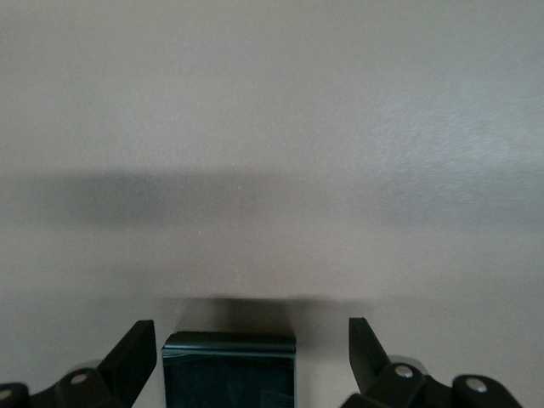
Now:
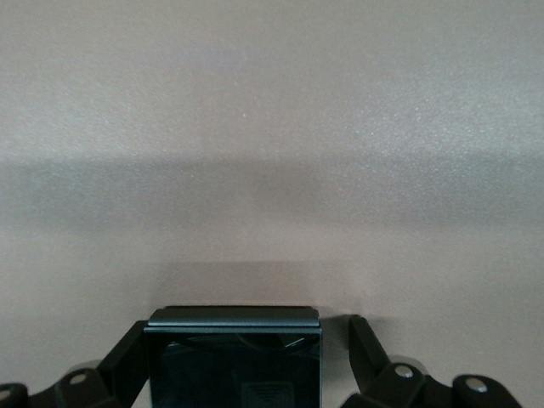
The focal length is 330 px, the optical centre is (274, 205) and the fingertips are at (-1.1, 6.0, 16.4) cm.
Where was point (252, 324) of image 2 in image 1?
[241, 346]
